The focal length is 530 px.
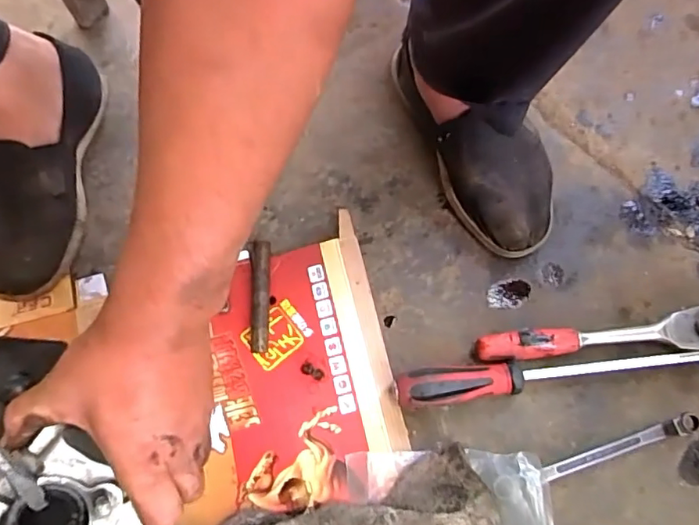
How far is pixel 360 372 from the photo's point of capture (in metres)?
0.493

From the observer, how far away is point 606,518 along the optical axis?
1.516 feet

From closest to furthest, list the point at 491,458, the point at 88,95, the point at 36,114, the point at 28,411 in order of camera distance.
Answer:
1. the point at 28,411
2. the point at 491,458
3. the point at 36,114
4. the point at 88,95

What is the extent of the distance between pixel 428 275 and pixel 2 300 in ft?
1.358

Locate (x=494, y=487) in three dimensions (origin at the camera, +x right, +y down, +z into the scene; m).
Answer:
(0.130, 0.200, 0.461)

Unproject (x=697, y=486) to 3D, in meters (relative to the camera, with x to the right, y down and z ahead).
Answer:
(0.321, 0.206, 0.462)

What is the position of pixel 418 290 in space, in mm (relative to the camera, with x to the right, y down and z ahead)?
(70, 28, 517)

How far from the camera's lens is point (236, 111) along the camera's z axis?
0.775ft

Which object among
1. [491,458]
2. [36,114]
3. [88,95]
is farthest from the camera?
[88,95]

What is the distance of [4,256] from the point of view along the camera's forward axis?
0.507m

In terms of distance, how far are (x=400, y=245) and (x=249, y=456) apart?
0.243 meters

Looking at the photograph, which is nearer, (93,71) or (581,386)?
(581,386)

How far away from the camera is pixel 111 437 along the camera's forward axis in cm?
30.7

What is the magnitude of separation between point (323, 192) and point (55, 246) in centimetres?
25.7

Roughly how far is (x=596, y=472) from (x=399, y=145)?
37.8 cm

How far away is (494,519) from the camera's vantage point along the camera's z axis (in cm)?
44.3

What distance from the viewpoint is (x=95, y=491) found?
0.321 metres

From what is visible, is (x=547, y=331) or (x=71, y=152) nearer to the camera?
(x=547, y=331)

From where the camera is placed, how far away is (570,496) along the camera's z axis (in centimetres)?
47.0

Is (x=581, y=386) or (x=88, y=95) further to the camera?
(x=88, y=95)

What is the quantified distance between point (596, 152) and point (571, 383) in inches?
9.95

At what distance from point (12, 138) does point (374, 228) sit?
343 millimetres

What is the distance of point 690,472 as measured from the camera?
0.464 meters
